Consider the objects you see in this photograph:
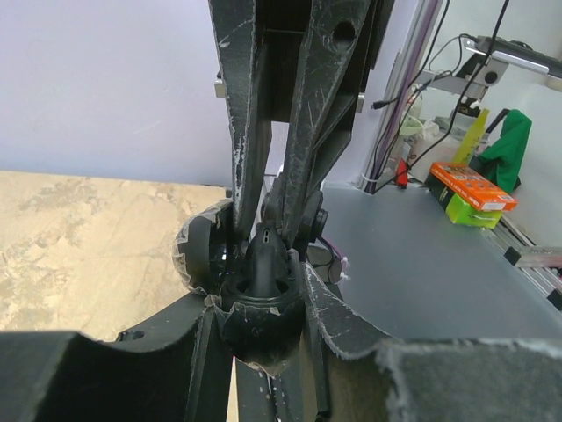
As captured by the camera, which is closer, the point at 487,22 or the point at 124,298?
the point at 124,298

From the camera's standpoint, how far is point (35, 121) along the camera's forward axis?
0.63m

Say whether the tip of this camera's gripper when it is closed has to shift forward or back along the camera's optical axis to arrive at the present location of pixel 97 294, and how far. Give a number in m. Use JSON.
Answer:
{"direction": "forward", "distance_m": 0.292}

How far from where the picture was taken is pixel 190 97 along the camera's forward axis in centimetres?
65.6

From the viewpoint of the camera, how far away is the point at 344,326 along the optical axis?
0.08 m

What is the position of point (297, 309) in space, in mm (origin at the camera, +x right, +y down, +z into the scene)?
(3, 27, 97)

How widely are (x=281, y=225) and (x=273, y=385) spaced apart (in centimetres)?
31.4

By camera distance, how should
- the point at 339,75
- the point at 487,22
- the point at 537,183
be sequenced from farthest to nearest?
1. the point at 537,183
2. the point at 487,22
3. the point at 339,75

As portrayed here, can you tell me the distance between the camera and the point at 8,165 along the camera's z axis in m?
0.67

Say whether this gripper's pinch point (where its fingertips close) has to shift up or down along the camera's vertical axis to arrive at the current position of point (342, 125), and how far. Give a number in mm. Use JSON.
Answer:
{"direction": "up", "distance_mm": 68}

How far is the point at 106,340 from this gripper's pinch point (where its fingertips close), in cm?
33.3

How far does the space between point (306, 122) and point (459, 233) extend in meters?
0.71

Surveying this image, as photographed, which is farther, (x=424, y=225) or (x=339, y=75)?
(x=424, y=225)

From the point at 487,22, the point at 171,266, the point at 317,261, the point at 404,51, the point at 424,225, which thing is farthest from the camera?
the point at 487,22

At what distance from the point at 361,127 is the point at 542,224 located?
6.599ft

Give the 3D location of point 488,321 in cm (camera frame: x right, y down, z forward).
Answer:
(31.4, 16.7, 52.7)

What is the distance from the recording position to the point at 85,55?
58.6cm

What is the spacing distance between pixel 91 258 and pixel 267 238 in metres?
0.46

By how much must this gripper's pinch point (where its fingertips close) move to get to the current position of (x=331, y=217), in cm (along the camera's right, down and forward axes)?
(9.8, -1.7, 54.0)

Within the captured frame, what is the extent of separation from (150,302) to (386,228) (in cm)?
46.4

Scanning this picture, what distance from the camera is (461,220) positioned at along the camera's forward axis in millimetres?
756

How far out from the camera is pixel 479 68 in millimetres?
684

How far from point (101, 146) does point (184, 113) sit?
180mm

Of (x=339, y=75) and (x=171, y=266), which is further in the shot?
(x=171, y=266)

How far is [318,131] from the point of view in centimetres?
12.8

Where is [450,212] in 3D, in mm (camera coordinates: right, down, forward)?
(374, -3, 780)

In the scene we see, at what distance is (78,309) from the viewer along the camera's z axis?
1.370ft
